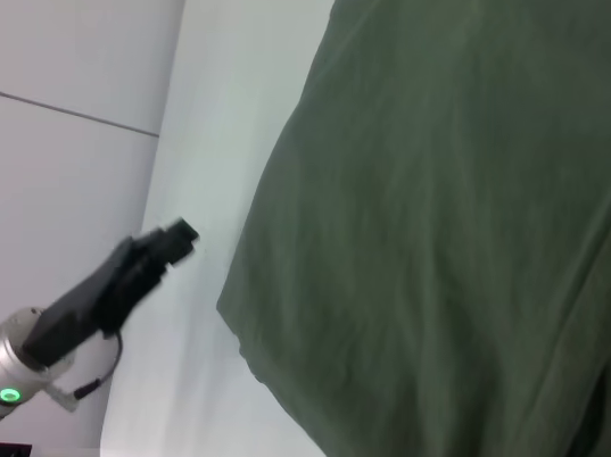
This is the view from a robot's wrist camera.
What's the depth to the spot at <237, 391> (cm)?
=> 47.3
Compute the norm of the vector from the spot at <113, 148> to the spot at <162, 36>. Give it in cm.
=> 16.7
From the camera, how far is the spot at <113, 148> (cm)?
=> 90.2
How much farther from the viewer is the spot at <162, 36> than the spot at <232, 165> (cm)?
=> 35.1
Between the spot at <225, 118> and the spot at <137, 93>, which is nearer the lens?
=> spot at <225, 118>
Where along the depth axis is the spot at <19, 214>, counting from the camera (cm)?
=> 85.5
Estimate how far the spot at <19, 214> lies from the spot at <137, 93> in the physical scene. Give it in cm.
=> 21.3
